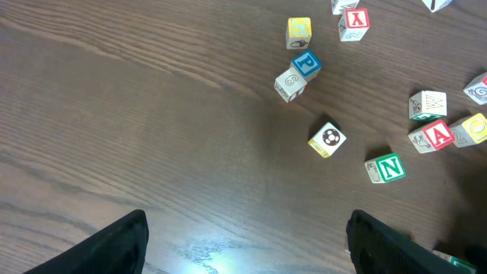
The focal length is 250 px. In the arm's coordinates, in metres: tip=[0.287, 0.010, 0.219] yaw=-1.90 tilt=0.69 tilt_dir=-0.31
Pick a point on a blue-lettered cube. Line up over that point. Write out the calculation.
Blue-lettered cube: pixel (307, 64)
Spot straight below the gripper: (246, 204)
Offset right in the image ≈ 0.077 m
Offset up in the image ≈ 0.179 m
Image right, in the arm's axes = (cos(yaw), sin(yaw)) = (cos(-1.90), sin(-1.90)) = (-0.323, -0.946)
Image up, in the arm's axes = (-sin(yaw), cos(yaw)) = (0.946, -0.323)
Move = offset right × image right + offset up × image up = 0.077 × (-0.323, -0.946) + 0.179 × (0.946, -0.323) = (0.144, -0.131) m
Goal = tip + move = (0.287, 0.010) + (0.144, -0.131) = (0.431, -0.121) m
Distance to move = √(0.144² + (-0.131)²) = 0.195 m
Lined up before moving (within 0.02 m)? 0.195 ≥ 0.02, so no
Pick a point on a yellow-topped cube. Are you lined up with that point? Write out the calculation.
Yellow-topped cube: pixel (298, 33)
Spot straight below the gripper: (246, 204)
Offset right in the image ≈ 0.069 m
Offset up in the image ≈ 0.225 m
Image right, in the arm's axes = (cos(yaw), sin(yaw)) = (cos(-1.90), sin(-1.90)) = (-0.323, -0.946)
Image up, in the arm's axes = (-sin(yaw), cos(yaw)) = (0.946, -0.323)
Move = offset right × image right + offset up × image up = 0.069 × (-0.323, -0.946) + 0.225 × (0.946, -0.323) = (0.191, -0.138) m
Goal = tip + move = (0.287, 0.010) + (0.191, -0.138) = (0.478, -0.128) m
Distance to move = √(0.191² + (-0.138)²) = 0.236 m
Lined up (within 0.02 m)? 0.236 ≥ 0.02, so no
